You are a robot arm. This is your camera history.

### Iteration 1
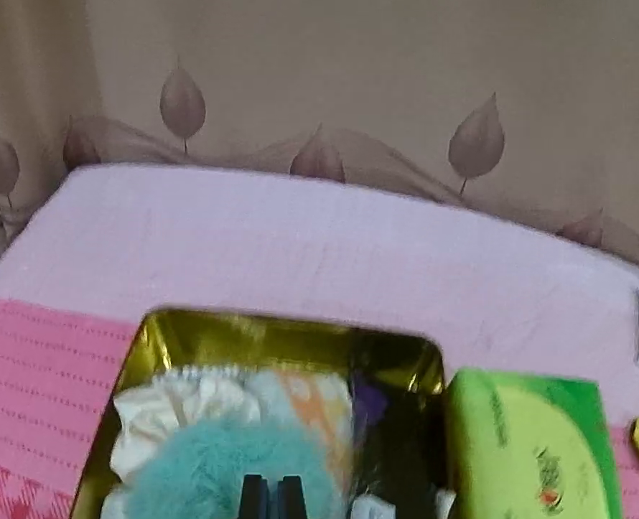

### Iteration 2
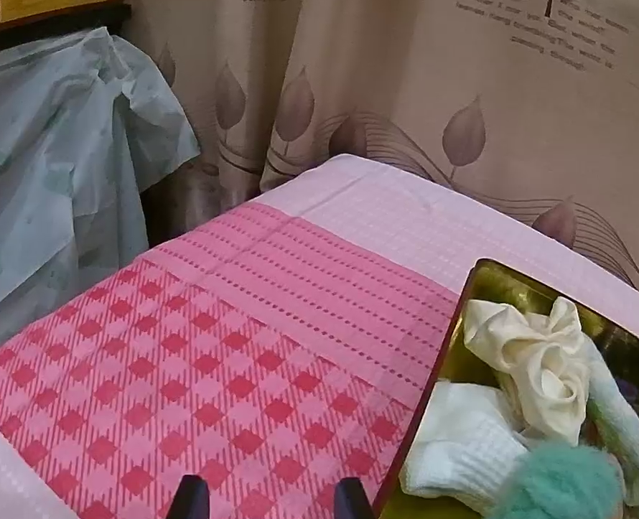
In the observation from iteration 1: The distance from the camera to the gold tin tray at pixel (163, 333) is 10 inches.
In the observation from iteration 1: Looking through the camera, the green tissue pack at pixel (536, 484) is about 7 inches away.
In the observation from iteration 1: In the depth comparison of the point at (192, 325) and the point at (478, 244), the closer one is the point at (192, 325).
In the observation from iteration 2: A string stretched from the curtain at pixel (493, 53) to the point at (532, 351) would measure 15 inches.
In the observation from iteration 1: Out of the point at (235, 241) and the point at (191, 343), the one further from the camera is the point at (235, 241).
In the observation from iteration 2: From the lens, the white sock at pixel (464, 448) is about 7 inches away.
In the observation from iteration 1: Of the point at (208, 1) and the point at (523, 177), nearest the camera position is the point at (208, 1).
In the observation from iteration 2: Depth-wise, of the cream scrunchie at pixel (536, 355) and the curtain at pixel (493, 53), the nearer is the cream scrunchie.
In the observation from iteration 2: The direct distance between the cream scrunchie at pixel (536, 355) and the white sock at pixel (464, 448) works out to 2 inches.
